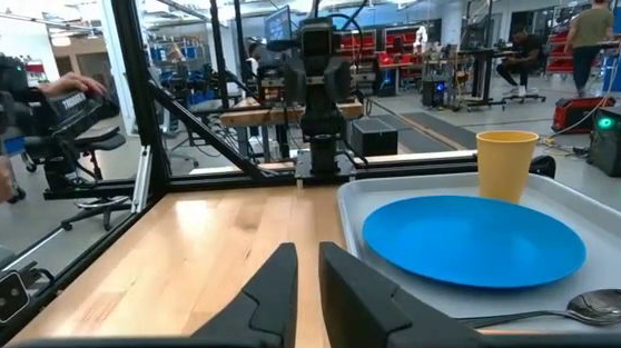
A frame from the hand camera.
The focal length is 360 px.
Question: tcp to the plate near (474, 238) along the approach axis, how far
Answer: Around 33.5 cm to go.

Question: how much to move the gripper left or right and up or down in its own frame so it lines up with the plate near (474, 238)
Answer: It's 24.9 cm to the right and 16.0 cm down in the gripper's frame.

